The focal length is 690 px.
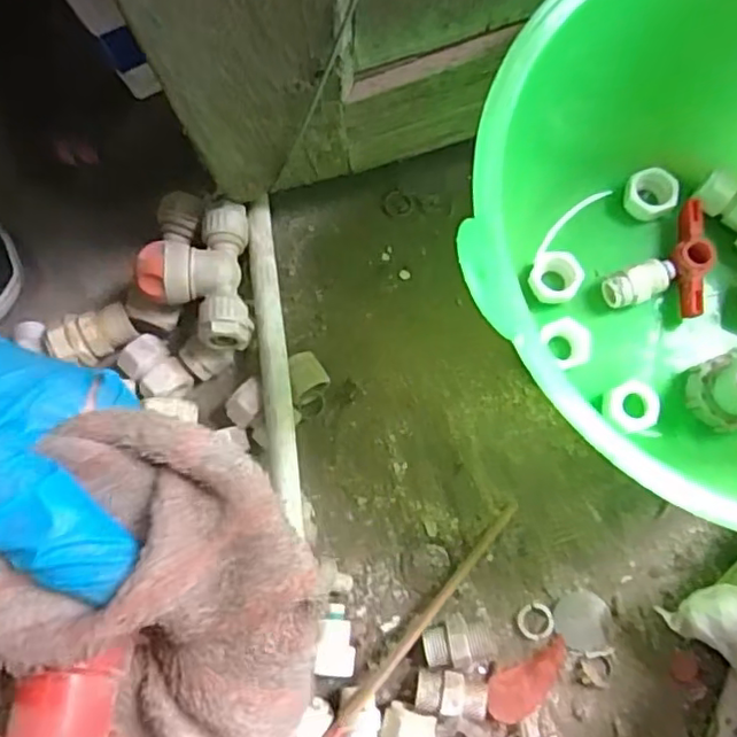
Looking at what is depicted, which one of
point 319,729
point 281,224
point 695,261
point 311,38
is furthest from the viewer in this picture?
point 281,224

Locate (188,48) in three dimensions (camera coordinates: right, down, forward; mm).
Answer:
(-72, -128, 277)

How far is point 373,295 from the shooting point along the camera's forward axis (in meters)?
0.46

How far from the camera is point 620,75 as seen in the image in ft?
1.36

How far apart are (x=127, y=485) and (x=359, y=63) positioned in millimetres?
241

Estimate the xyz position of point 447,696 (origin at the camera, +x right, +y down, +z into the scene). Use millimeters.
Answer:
(44, 183, 387)

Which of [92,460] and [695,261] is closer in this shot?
[92,460]

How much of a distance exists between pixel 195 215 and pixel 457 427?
212 mm

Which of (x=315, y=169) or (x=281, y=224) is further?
(x=281, y=224)

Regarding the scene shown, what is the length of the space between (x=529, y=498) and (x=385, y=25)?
0.906 feet

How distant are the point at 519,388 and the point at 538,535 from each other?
3.57 inches

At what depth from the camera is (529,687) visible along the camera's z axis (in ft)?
1.30

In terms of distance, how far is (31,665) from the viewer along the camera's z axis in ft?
0.54

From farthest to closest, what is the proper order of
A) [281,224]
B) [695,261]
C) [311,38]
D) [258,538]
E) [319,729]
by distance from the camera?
1. [281,224]
2. [695,261]
3. [319,729]
4. [311,38]
5. [258,538]

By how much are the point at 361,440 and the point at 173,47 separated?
24.7cm

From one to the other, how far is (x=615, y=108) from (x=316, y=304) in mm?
225

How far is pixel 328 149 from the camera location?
0.39 meters

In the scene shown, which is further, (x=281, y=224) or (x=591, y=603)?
(x=281, y=224)

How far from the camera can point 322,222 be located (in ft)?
1.53

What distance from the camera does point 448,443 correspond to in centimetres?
43.4

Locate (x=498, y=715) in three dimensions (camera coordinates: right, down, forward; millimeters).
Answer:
(74, 197, 393)

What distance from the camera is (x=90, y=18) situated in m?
0.40

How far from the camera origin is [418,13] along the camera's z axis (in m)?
0.31
